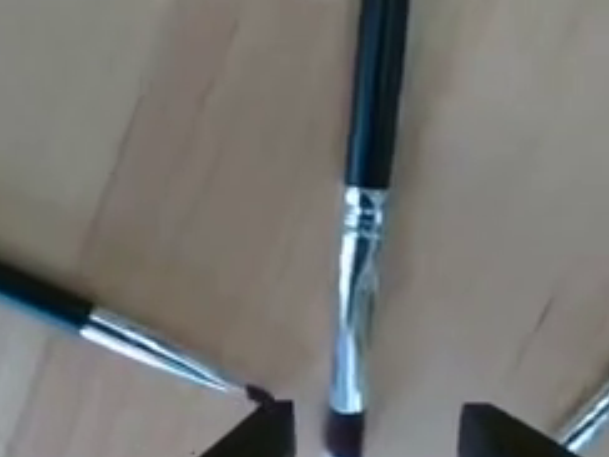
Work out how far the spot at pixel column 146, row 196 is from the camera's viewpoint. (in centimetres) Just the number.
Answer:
13.9
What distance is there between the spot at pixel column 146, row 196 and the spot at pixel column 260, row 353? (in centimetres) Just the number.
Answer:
3.5
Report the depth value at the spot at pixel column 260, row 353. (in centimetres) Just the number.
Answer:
14.7
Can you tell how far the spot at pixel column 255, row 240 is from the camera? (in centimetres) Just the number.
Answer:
14.3
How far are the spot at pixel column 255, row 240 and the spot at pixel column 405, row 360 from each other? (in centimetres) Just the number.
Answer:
3.6
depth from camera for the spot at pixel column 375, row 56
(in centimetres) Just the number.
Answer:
13.5
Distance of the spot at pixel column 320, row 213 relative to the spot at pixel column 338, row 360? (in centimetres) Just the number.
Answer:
2.7
